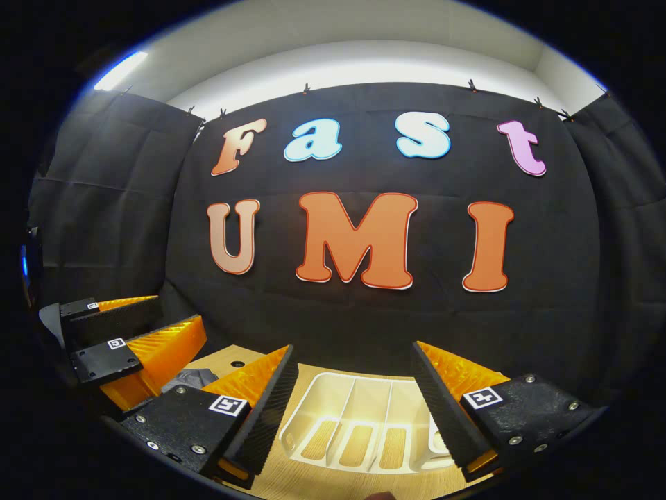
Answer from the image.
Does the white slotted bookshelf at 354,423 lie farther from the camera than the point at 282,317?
Nope.

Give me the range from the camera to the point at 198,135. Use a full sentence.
Measured from the camera, the point at 198,135 is 918 millimeters away.

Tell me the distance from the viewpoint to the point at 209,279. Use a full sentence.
Along the camera's viewing axis, the point at 209,279 is 859 millimeters out.

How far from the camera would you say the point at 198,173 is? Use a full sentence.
Relative to the camera, the point at 198,173 sits at a depth of 890 millimeters.

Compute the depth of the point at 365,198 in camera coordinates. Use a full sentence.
The distance from the camera to the point at 365,198 comes out to 646 millimeters.

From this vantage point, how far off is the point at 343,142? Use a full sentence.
The point at 343,142 lies at roughly 678 millimeters from the camera.

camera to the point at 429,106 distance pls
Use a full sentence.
The point at 429,106 lies at roughly 591 millimeters from the camera.

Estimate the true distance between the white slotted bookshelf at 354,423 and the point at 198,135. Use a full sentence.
The distance of the white slotted bookshelf at 354,423 from the point at 198,135 is about 1542 millimeters.

